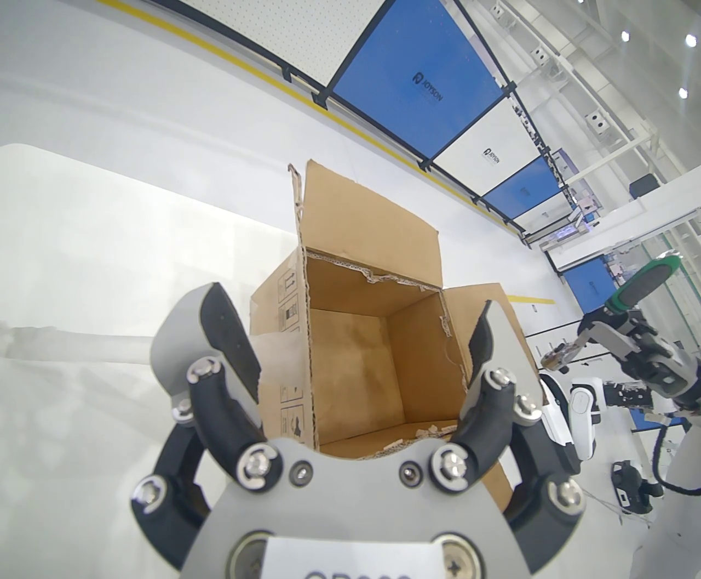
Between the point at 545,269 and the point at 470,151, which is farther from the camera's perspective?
the point at 545,269

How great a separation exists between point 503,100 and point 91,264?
10.825ft

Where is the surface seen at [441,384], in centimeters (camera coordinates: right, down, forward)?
(14.7, 16.3, 45.3)

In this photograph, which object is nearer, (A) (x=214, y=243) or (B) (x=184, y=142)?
(A) (x=214, y=243)

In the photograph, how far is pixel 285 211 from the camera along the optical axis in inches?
55.24

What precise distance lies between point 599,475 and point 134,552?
14.614 ft

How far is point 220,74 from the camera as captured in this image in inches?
59.73

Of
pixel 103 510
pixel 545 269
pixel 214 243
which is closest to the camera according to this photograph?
pixel 103 510

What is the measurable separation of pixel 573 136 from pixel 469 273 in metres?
4.935

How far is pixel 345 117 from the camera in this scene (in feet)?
7.652

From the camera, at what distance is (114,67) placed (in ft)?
3.544

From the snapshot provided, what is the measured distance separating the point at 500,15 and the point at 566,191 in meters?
3.180

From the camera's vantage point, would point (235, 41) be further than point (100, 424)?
Yes

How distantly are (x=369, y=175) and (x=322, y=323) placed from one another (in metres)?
1.995

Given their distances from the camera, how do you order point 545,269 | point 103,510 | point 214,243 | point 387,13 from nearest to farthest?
point 103,510
point 214,243
point 387,13
point 545,269

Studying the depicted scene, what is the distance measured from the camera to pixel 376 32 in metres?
1.768

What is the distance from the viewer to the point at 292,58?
6.001 feet

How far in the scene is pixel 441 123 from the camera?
2.570m

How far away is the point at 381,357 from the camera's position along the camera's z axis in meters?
0.532

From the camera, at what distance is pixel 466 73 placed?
7.051ft

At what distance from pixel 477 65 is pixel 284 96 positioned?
1632 millimetres

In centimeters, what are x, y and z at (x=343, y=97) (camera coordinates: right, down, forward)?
(-11.8, -164.0, 217.8)

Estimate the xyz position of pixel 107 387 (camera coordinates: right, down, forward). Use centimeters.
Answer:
(-26.8, 10.5, 26.4)
